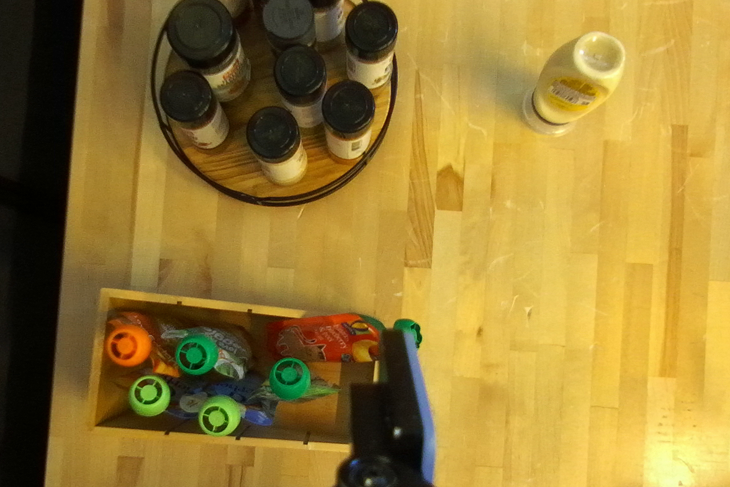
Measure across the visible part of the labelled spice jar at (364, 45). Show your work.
Actual size ≈ 4.1 cm
Edges: (346, 45), (395, 45)
Size in pixels = 395 − 346 = 49 px
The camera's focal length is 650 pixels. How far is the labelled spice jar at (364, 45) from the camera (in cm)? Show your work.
Distance = focal length × actual size / size in pixels = 650 × 4.1 / 49 = 54.4 cm
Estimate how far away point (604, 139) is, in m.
0.671
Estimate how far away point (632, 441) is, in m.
0.660
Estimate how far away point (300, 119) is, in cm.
58.9
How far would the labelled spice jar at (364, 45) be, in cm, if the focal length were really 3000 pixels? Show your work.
Distance = focal length × actual size / size in pixels = 3000 × 4.1 / 49 = 251.0 cm
